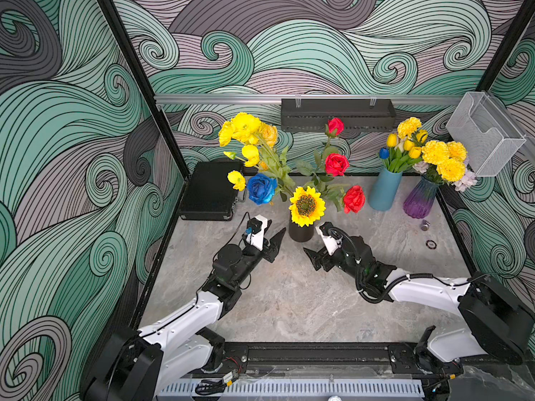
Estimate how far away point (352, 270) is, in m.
0.688
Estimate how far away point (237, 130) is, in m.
0.590
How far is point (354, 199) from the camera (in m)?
0.713
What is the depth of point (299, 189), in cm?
62.1
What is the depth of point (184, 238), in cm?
102.1
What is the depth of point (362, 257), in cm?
62.4
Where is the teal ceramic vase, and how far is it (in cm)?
(383, 194), 102.4 cm
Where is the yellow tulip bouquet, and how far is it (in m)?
(396, 156), 0.893 m
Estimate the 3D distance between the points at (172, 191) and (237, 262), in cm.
71.4
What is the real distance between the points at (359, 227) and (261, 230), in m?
0.518
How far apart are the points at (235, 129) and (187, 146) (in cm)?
67.9
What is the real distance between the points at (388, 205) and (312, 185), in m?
0.565
